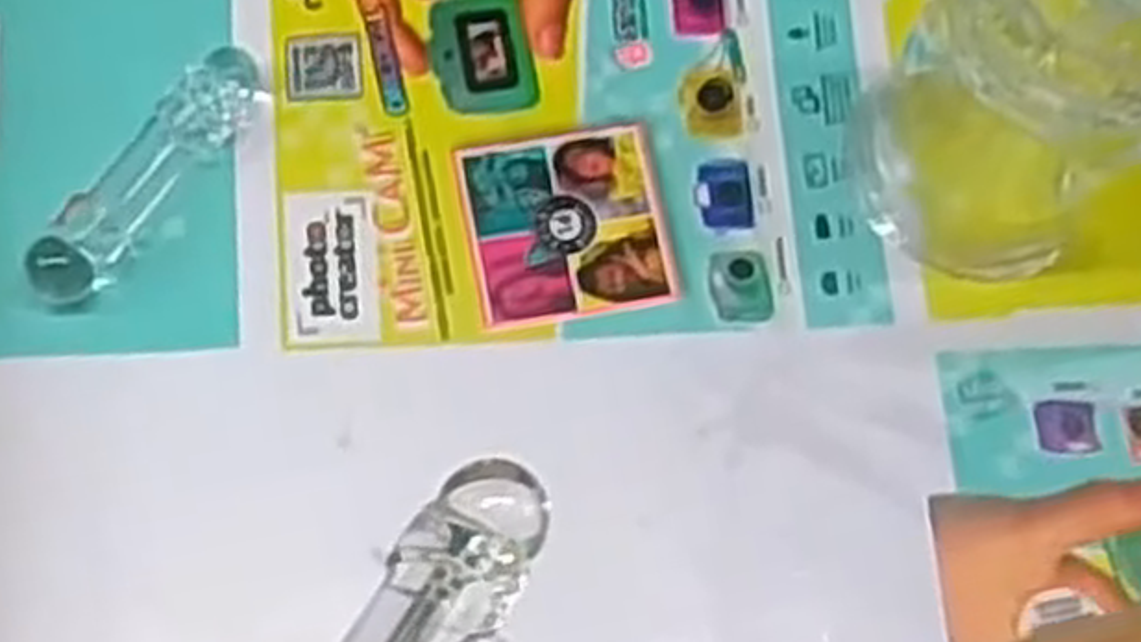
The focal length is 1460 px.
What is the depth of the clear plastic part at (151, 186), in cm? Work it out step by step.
Edges: (254, 56), (37, 301)
Actual span ~ 10.0 cm
Span in the image = sqrt((254 - 37)**2 + (301 - 56)**2) = 327 px
Distance = focal length * actual span / span in the image = 1460 * 10.0 / 327 = 44.6 cm
